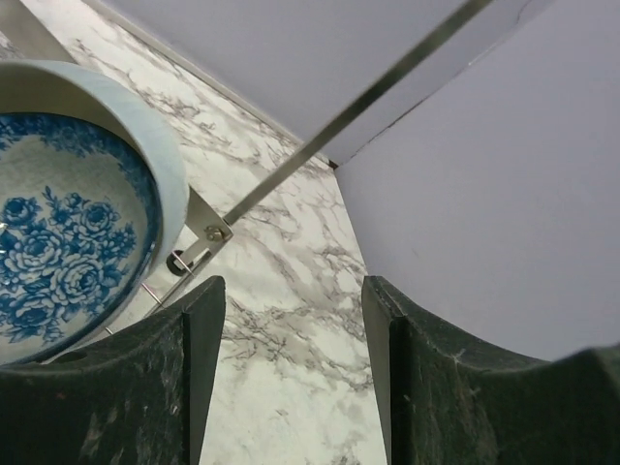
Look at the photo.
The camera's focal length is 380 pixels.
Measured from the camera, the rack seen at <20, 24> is 256 millimetres away.
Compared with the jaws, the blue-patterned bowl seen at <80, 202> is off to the left.
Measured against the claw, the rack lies left.
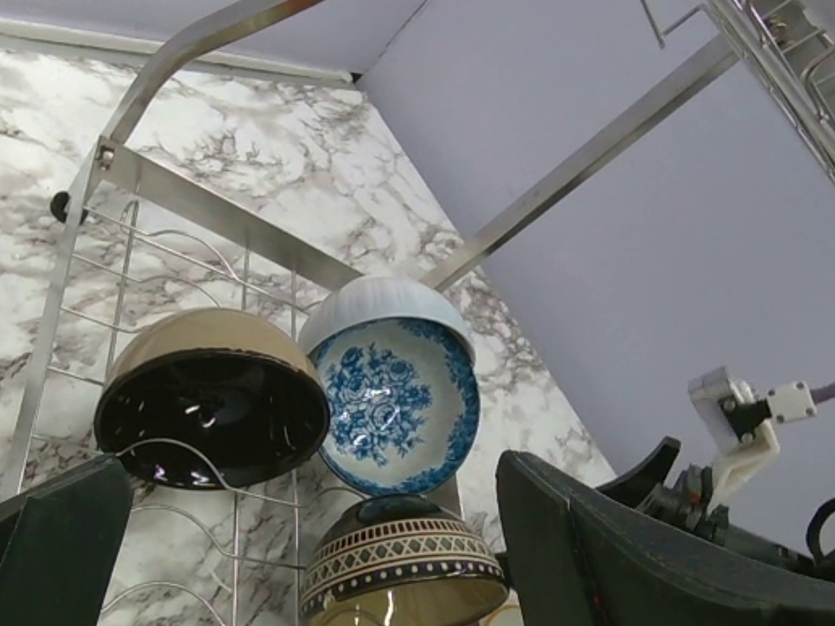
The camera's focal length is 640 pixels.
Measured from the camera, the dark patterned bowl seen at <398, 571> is 306 millimetres away.
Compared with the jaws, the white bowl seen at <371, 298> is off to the right.
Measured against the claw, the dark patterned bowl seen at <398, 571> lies right.
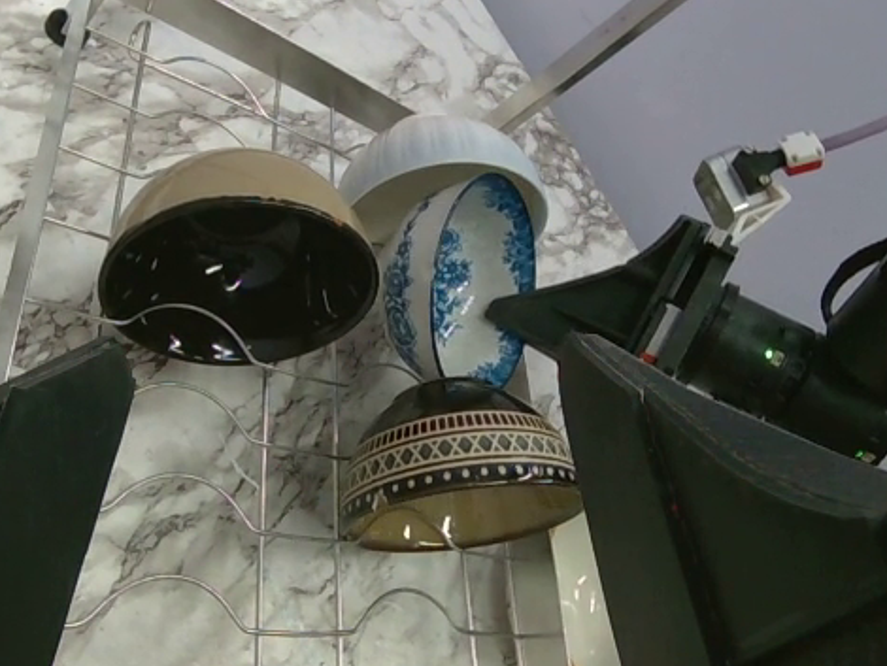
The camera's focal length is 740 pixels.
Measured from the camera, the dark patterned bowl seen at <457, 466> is 297 millimetres away.
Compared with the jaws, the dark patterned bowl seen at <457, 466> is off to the right.
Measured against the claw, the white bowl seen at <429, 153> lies right.
